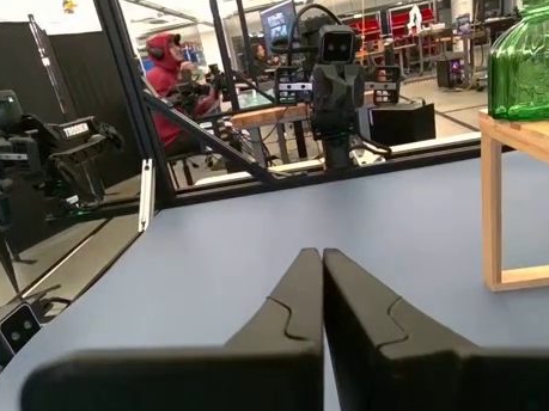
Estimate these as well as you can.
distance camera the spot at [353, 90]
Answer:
I'd say 20.3 in.
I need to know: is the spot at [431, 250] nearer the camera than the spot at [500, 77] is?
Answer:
Nope
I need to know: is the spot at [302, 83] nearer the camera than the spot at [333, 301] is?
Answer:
Nope
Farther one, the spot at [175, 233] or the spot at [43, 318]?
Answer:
The spot at [175, 233] is farther.
